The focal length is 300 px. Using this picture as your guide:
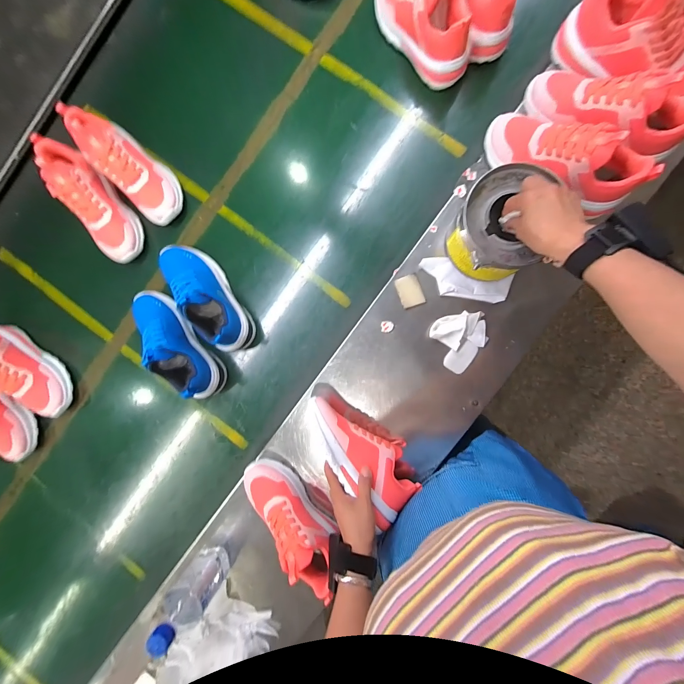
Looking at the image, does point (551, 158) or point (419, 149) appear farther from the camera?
point (419, 149)

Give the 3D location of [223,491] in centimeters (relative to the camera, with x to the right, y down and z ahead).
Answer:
(-23.3, 29.2, 58.5)

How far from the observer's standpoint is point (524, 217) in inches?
14.74

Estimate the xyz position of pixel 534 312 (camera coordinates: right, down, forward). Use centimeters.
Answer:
(32.5, -5.0, 50.5)

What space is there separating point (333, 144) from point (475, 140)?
0.261 meters

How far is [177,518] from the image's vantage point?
0.584 metres

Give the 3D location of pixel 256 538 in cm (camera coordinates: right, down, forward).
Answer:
(-16.5, 38.0, 57.9)

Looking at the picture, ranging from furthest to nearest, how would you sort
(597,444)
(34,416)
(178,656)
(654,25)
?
(597,444) > (34,416) > (178,656) > (654,25)

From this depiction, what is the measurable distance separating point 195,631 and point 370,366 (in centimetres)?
55.2

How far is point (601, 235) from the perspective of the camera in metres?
0.313

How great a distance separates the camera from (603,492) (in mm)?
1112

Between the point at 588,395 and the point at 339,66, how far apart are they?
4.263ft

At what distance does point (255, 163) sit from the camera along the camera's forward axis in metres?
0.587

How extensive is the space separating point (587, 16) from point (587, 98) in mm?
119

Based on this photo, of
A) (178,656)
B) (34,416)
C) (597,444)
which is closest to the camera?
(178,656)

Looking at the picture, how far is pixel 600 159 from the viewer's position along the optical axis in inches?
16.19

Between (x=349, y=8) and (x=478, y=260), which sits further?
(x=349, y=8)

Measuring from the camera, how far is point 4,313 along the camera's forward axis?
700 millimetres

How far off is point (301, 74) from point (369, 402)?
0.639 m

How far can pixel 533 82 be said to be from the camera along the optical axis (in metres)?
0.471

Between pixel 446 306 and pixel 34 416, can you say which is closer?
pixel 446 306

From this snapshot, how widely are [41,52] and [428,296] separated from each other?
2.944ft

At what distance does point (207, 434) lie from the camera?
0.590m
